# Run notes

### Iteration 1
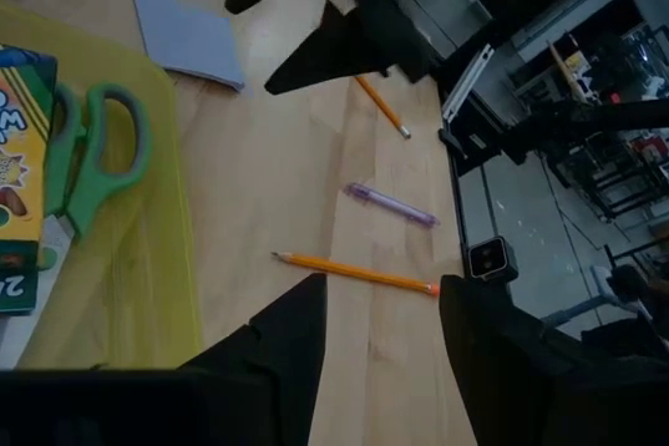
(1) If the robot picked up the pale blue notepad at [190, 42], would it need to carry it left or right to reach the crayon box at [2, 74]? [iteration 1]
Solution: Left
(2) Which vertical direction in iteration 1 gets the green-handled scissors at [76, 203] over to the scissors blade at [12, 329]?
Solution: Down

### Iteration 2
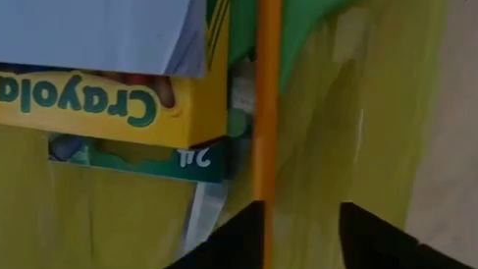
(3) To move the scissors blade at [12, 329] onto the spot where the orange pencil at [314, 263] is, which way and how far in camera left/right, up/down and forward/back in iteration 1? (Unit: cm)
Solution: Right by 11.8 cm, then up by 1.6 cm, then forward by 14.1 cm
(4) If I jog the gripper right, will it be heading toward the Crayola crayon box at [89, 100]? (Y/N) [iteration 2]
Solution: N
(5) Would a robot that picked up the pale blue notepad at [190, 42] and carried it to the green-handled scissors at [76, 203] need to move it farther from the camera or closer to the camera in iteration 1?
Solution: Closer
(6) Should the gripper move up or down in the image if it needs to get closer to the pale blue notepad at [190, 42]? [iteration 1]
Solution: Up
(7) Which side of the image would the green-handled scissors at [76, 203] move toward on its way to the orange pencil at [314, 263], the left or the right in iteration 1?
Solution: Right
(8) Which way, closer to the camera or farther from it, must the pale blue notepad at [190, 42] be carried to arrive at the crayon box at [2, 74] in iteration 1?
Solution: Closer
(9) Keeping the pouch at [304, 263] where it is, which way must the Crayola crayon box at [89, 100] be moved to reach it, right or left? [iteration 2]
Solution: Right
